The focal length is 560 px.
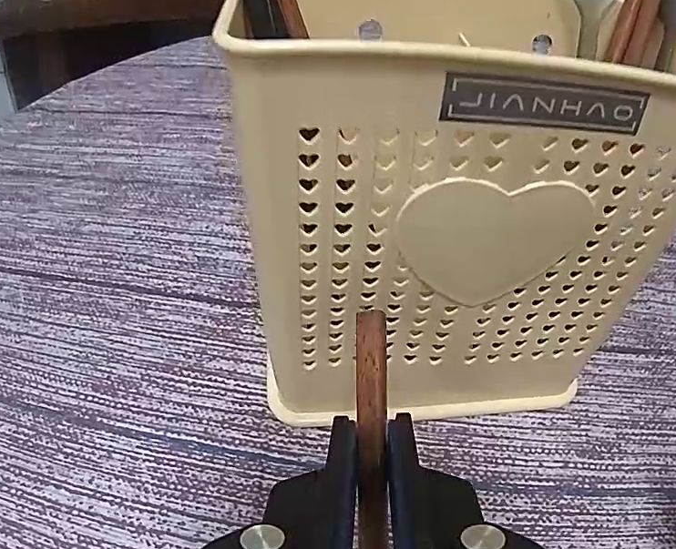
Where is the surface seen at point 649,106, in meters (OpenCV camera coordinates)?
(0.075, -0.042, 0.117)

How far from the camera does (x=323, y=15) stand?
0.16m

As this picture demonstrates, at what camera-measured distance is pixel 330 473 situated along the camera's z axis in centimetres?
9.6

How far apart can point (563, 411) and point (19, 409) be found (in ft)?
0.77

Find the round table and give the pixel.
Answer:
(53,335)

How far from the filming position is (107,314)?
25.0cm

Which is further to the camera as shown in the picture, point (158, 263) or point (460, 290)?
point (158, 263)

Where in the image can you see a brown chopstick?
[372,371]

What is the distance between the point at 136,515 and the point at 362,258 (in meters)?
0.13

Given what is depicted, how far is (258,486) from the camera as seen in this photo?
7.68 inches

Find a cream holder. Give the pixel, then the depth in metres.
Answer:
[481,226], 0.143 metres

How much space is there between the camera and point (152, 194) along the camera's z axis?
31.5 cm

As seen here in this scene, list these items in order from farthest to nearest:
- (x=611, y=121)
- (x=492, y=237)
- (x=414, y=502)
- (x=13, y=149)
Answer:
(x=13, y=149) > (x=492, y=237) > (x=611, y=121) > (x=414, y=502)

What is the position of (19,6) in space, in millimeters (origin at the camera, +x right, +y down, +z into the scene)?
(-458, -381, 636)

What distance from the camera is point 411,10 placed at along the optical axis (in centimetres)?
16.4

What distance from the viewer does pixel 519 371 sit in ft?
0.67

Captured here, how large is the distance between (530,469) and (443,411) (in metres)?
0.04

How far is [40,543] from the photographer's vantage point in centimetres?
17.1

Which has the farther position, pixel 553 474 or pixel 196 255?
pixel 196 255

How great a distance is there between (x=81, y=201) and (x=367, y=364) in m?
0.25
